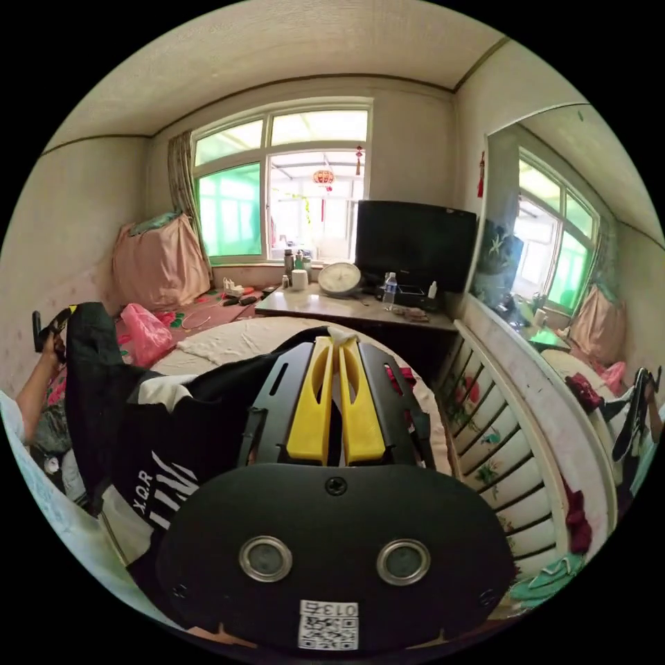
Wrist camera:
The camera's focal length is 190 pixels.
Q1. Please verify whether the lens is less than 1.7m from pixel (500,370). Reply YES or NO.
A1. YES.

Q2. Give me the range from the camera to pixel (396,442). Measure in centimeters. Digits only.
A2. 6.1

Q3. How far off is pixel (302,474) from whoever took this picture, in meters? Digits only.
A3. 0.047

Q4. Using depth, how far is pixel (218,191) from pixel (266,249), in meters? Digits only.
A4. 0.857

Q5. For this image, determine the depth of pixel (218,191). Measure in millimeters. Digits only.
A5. 1413

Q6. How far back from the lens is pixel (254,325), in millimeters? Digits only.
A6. 1021

